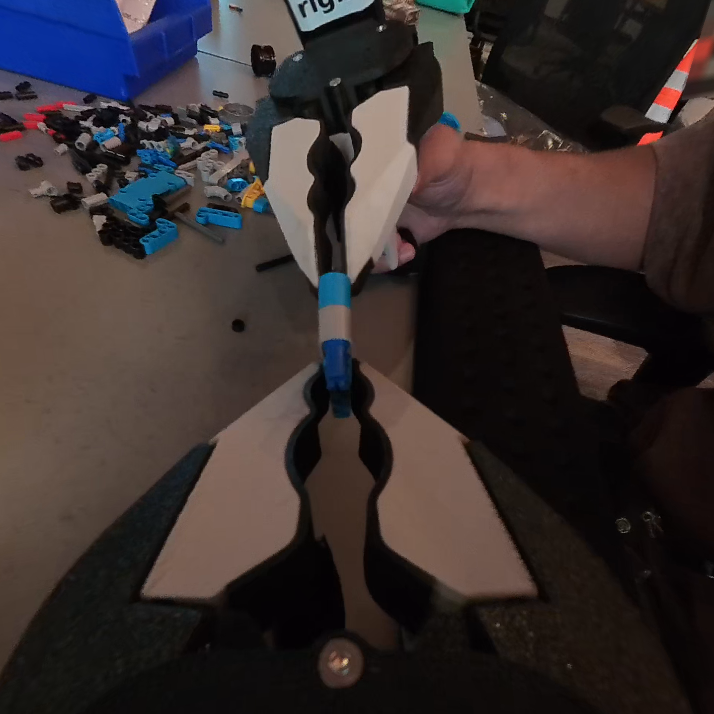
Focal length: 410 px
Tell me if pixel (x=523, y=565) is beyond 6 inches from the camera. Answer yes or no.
No
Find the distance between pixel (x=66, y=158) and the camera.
Looks like 13.1 inches.
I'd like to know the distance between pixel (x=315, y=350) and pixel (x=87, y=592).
About 7.7 inches, straight-line.
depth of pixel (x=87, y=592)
I'd say 2.3 inches.
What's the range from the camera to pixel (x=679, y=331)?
Approximately 13.5 inches.
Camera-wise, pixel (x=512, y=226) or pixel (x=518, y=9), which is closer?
Pixel (x=512, y=226), it seems.
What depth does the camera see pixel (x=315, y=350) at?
Around 9.8 inches.
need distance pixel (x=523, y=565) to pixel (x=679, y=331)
14.4 inches or so.
